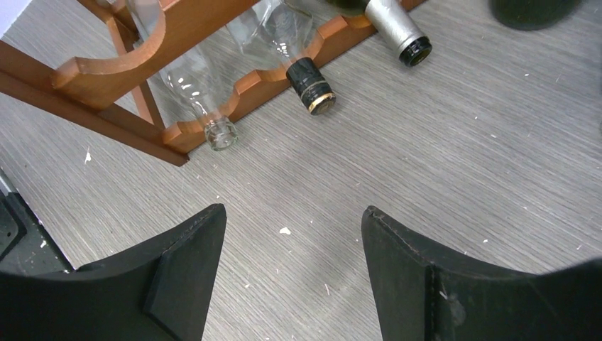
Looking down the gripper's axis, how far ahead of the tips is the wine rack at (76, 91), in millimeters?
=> Approximately 99 mm.
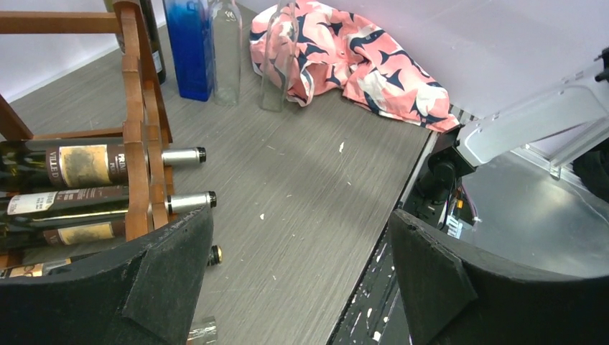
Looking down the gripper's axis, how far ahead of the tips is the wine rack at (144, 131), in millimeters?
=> Approximately 140 mm.
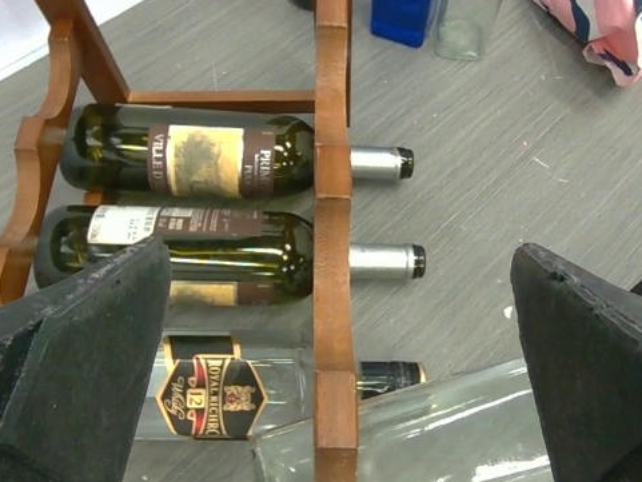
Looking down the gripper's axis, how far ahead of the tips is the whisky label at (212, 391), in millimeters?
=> Approximately 54 mm.
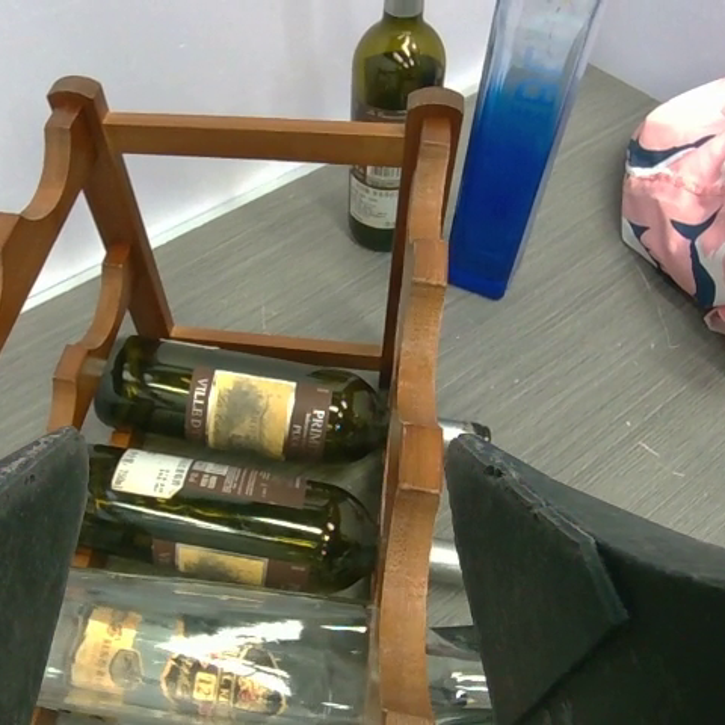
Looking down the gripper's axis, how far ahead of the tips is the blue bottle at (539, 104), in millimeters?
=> Approximately 342 mm.
